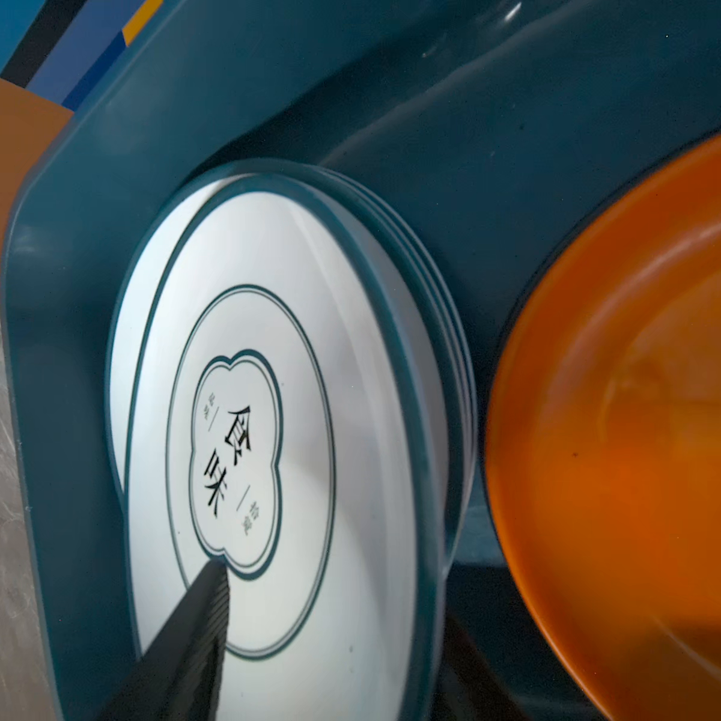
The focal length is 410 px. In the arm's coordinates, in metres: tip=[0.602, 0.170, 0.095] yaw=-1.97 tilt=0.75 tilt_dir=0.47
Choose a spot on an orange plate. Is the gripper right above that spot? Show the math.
Orange plate: at (693, 426)
Going straight down, the gripper lands at: (344, 547)
Error right in the picture ≈ 0.076 m
Error up in the picture ≈ 0.032 m
Picture right, in the arm's axes = (cos(yaw), sin(yaw)) = (cos(-1.97), sin(-1.97)) = (-0.389, -0.921)
Picture up, in the arm's axes = (-sin(yaw), cos(yaw)) = (0.921, -0.389)
Move = error right × picture right + error up × picture up = 0.076 × (-0.389, -0.921) + 0.032 × (0.921, -0.389) = (0.000, -0.082) m
Goal = tip + move = (0.602, 0.170) + (0.000, -0.082) = (0.602, 0.088) m
Distance to move = √(0.000² + (-0.082)²) = 0.082 m
Lined up (within 0.02 m)? 0.082 ≥ 0.02, so no
